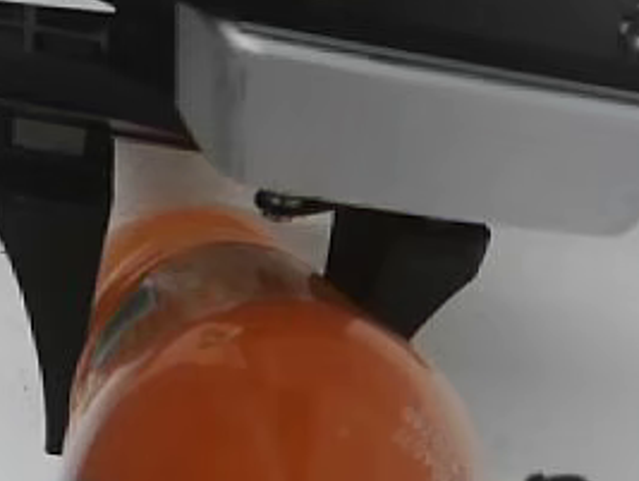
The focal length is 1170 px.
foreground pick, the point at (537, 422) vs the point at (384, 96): point at (384, 96)
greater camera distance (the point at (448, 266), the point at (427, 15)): point at (448, 266)
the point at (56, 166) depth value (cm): 23
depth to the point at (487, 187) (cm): 16
